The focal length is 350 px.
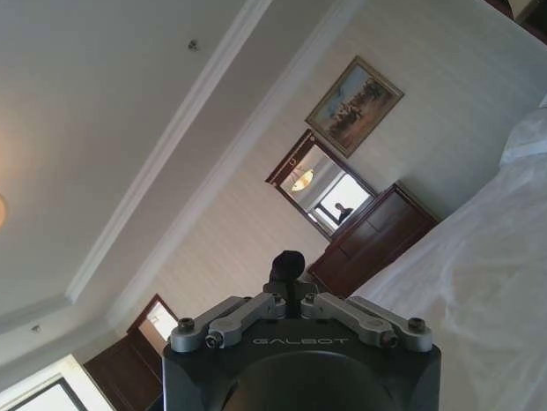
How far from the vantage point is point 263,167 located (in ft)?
12.838

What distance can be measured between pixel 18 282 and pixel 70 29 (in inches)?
93.97

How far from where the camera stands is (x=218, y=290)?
14.313 feet

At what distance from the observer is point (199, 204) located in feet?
14.040

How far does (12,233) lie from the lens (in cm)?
255.8

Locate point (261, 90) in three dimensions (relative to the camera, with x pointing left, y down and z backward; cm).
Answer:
(12.6, -118.1, -356.2)

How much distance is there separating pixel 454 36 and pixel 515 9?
1316 millimetres

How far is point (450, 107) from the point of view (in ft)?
10.242

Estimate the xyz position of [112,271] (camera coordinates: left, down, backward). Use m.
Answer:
(1.919, 0.784, -4.077)

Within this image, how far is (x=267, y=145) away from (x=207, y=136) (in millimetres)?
732

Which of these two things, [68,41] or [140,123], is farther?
[140,123]

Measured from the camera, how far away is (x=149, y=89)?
2.556 meters

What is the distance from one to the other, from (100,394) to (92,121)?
12.077 feet

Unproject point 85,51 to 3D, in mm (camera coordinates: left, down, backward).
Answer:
(1070, -878, -1961)

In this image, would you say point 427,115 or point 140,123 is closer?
point 140,123

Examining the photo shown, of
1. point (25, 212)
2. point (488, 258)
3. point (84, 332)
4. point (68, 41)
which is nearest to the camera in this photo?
point (488, 258)

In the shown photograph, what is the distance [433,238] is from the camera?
1267mm

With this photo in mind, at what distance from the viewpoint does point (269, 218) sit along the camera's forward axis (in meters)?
3.964

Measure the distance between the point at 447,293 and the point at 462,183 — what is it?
9.280ft

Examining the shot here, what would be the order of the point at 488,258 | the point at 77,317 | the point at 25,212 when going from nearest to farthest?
1. the point at 488,258
2. the point at 25,212
3. the point at 77,317

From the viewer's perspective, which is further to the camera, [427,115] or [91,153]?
[427,115]

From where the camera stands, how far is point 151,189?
132.73 inches

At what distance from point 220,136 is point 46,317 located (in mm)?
2716
